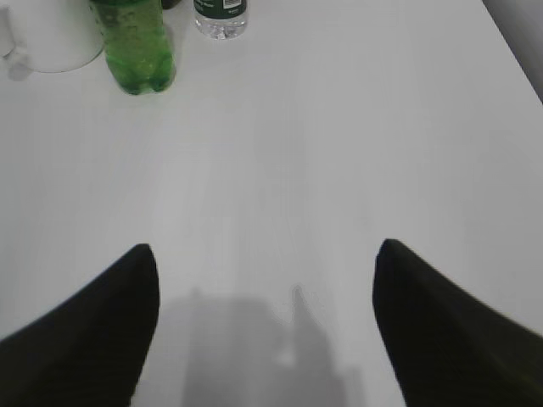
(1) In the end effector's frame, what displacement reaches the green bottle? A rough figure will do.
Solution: 0.10m to the left, then 0.03m up, then 0.27m forward
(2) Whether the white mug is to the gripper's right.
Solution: No
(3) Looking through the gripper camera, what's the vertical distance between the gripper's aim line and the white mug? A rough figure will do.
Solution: 0.04m up
